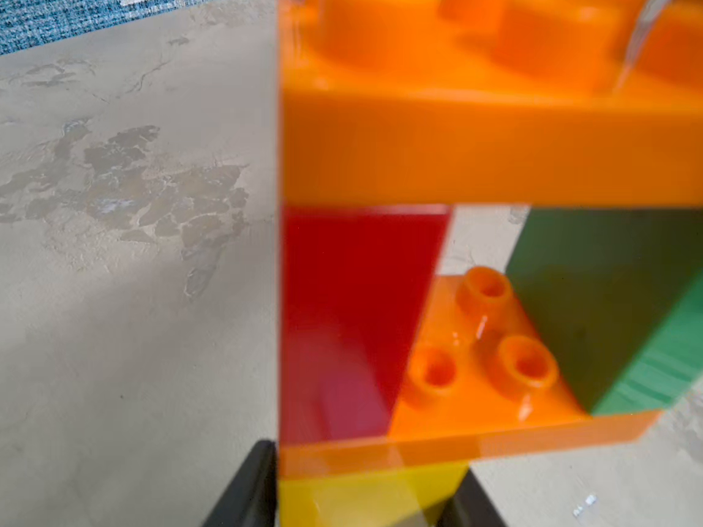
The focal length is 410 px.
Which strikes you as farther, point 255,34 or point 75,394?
point 255,34

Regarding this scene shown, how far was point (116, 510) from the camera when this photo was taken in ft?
0.601

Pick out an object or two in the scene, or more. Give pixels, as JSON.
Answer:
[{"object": "green brick", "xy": [635, 305]}, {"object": "long orange brick", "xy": [522, 153]}]

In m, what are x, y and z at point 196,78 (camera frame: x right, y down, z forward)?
(-0.150, -0.170, 0.390)

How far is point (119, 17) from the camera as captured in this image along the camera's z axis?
1.533 ft

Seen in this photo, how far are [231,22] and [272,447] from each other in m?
0.493

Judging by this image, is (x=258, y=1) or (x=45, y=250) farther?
(x=258, y=1)

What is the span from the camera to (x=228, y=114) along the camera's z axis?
362 mm

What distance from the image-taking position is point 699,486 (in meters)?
0.216

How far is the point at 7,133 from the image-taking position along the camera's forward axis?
1.037ft

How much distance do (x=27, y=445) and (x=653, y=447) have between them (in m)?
0.310

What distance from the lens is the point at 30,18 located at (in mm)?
409

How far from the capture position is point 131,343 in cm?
22.8

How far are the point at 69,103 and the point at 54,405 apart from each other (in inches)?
10.15

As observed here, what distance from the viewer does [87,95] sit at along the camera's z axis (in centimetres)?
35.5

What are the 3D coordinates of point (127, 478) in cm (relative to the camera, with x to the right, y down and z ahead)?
(-9.9, 8.8, 19.0)

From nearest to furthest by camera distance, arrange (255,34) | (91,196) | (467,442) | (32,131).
(467,442) < (91,196) < (32,131) < (255,34)

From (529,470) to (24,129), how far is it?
0.412 m
